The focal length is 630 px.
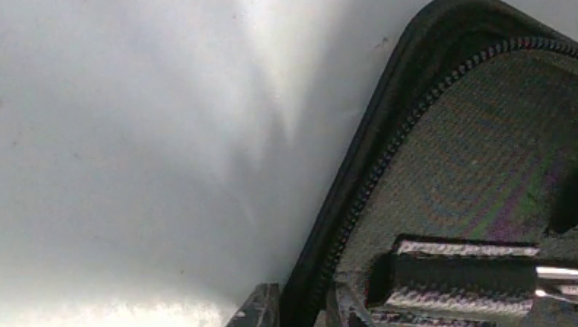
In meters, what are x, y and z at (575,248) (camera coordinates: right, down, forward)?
(0.087, 0.026, 0.186)

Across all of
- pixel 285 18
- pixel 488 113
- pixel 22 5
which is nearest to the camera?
pixel 22 5

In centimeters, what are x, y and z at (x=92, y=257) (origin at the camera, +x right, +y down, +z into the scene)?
(-3.8, 1.9, 12.3)

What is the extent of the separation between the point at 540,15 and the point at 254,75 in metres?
0.075

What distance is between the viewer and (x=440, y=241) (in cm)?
15.9

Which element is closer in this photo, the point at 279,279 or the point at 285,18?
the point at 285,18

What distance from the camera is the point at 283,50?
125 mm

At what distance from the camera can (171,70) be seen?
0.116 m

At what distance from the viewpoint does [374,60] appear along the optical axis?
13.6 centimetres

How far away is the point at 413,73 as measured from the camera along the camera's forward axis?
0.439 ft

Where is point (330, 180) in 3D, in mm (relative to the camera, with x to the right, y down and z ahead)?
(10, 4, 143)

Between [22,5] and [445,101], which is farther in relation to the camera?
[445,101]

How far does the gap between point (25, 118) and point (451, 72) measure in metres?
0.085

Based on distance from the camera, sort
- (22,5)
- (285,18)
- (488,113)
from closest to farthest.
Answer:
(22,5) → (285,18) → (488,113)

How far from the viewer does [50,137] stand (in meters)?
0.111

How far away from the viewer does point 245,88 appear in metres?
0.124

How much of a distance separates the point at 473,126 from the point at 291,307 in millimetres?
60

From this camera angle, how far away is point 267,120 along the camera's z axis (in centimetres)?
13.0

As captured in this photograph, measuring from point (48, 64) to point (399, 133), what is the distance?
71mm

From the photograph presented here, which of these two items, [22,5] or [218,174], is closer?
[22,5]

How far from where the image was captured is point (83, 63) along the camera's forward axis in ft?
0.357

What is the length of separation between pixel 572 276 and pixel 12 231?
15.9 cm
